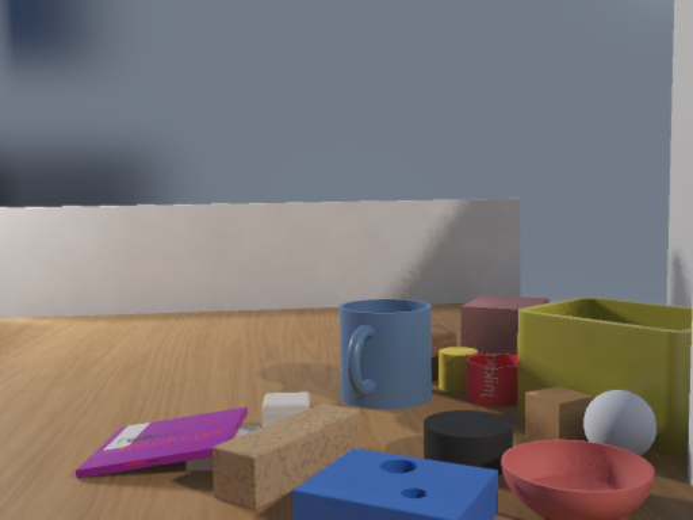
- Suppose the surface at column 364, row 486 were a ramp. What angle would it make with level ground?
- 0 degrees.
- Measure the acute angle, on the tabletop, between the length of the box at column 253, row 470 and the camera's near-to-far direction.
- 35 degrees.
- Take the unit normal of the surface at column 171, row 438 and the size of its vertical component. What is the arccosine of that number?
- 9 degrees.
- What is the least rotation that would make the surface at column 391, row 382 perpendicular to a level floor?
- 0 degrees.
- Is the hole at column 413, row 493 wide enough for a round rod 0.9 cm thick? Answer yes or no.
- Yes.
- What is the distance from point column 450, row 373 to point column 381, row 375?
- 7.6 cm.
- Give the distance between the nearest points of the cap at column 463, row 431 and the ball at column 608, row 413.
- 4.6 cm.
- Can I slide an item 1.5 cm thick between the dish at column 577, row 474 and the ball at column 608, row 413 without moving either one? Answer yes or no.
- Yes.
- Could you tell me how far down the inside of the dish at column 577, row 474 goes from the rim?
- 1.8 cm.
